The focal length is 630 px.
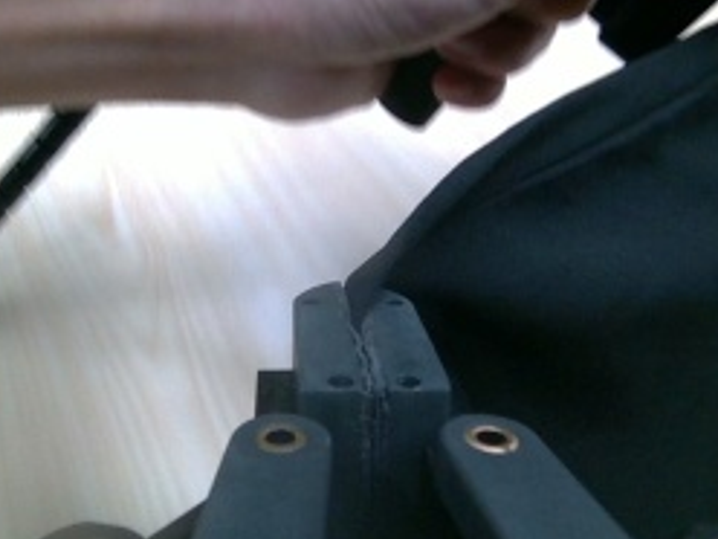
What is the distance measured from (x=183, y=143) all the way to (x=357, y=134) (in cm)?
9.1

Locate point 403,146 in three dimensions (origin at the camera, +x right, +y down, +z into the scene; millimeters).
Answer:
(22, -63, 332)

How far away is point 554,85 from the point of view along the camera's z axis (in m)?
0.375

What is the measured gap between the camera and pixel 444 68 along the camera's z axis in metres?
0.196

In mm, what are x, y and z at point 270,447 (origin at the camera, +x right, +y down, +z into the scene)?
(-10, 19, 67)

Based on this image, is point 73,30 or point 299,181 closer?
point 73,30

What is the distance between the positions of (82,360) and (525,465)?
204mm

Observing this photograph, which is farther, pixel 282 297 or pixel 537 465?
pixel 282 297

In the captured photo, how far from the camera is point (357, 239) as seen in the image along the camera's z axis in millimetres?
282

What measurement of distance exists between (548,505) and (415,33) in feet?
0.411

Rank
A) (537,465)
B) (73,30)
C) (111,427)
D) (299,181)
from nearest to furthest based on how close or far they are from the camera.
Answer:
(537,465), (73,30), (111,427), (299,181)

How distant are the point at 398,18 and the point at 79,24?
78 millimetres

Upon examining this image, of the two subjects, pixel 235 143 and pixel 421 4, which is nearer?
pixel 421 4

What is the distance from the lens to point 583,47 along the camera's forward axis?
405mm

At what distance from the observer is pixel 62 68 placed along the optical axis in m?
0.158

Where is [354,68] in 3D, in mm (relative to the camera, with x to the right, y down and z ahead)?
(-2, -54, 173)

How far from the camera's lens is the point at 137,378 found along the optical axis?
0.226 meters

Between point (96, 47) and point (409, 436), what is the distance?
0.427 feet

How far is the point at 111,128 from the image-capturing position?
33.3 cm

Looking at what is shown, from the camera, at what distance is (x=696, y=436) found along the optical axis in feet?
0.686

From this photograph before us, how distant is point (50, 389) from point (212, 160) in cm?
14.5

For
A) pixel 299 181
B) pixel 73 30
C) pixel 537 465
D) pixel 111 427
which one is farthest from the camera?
pixel 299 181

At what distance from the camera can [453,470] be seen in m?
0.068
